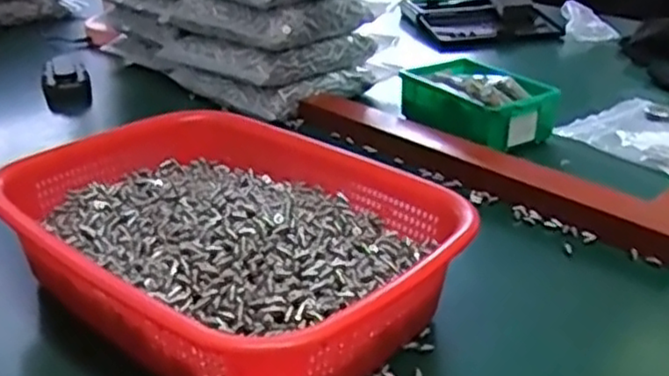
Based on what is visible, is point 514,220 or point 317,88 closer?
point 514,220

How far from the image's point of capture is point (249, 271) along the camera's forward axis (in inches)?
15.83

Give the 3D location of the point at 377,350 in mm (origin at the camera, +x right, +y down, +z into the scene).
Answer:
(23, 88, 385)

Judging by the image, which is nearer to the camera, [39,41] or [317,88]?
[317,88]

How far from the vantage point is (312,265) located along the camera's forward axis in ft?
1.343

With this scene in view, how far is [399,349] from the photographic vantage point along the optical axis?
1.366 ft

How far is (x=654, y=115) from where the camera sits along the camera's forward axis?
0.767 m

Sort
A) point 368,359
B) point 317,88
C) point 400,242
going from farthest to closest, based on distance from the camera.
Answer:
point 317,88 > point 400,242 > point 368,359

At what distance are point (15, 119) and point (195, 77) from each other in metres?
0.550

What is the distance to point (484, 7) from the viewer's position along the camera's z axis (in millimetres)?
1166

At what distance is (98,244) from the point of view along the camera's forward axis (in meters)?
0.442

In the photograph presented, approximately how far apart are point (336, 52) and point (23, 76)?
0.617 meters

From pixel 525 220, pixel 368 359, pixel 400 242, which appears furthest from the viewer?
pixel 525 220

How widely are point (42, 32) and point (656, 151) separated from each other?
0.897 m

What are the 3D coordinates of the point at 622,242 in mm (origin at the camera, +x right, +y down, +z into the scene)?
(215, 41, 526)

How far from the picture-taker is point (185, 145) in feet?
1.856

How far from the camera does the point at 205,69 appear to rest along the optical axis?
30.59 inches

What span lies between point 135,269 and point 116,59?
646 millimetres

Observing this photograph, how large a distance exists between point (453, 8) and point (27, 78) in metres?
0.706

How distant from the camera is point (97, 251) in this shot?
0.439 m

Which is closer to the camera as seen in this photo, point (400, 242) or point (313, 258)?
point (313, 258)

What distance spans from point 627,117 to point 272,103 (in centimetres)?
38.4

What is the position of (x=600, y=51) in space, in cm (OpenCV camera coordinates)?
(39.7, -20.4, 105.2)
